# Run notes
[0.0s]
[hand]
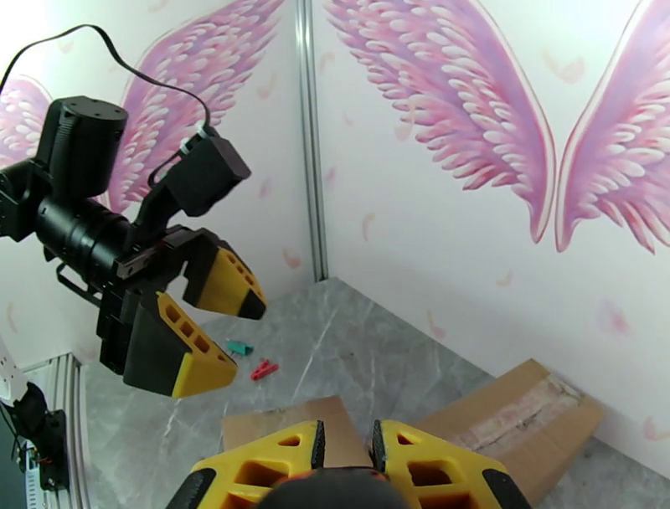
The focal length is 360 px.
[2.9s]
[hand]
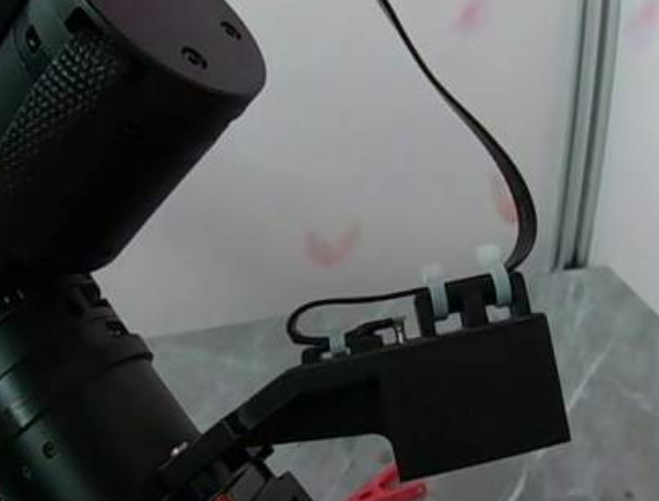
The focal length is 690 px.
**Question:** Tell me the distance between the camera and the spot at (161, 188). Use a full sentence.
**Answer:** In this image, the depth of the spot at (161, 188) is roughly 0.136 meters.

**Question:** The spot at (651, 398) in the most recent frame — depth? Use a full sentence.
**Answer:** From where the picture was taken, the spot at (651, 398) in the most recent frame is about 0.500 meters away.

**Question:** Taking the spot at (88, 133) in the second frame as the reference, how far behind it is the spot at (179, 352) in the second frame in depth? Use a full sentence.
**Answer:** The depth of the spot at (179, 352) in the second frame minus the depth of the spot at (88, 133) in the second frame comes out to 0.473 meters.

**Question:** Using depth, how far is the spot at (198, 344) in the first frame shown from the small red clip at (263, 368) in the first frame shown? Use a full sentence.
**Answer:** The distance of the spot at (198, 344) in the first frame shown from the small red clip at (263, 368) in the first frame shown is about 0.470 meters.

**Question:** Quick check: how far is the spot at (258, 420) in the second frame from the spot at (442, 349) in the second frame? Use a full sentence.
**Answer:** The spot at (258, 420) in the second frame and the spot at (442, 349) in the second frame are 0.043 meters apart.

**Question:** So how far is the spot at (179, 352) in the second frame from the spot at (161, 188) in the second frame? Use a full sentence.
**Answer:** The 3D distance between the spot at (179, 352) in the second frame and the spot at (161, 188) in the second frame comes to 0.475 meters.

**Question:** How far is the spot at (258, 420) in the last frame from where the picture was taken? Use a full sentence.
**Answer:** The camera sees the spot at (258, 420) in the last frame at a depth of 0.148 meters.

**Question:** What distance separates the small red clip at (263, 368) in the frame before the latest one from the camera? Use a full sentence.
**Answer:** The small red clip at (263, 368) in the frame before the latest one is at a depth of 0.618 meters.

